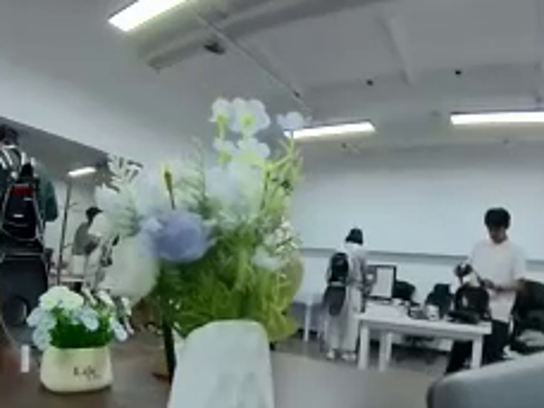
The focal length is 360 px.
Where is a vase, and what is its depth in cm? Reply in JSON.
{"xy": [220, 390], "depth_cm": 19.1}
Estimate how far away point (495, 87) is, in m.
3.603
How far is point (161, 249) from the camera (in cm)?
18.3
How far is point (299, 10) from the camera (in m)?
2.911
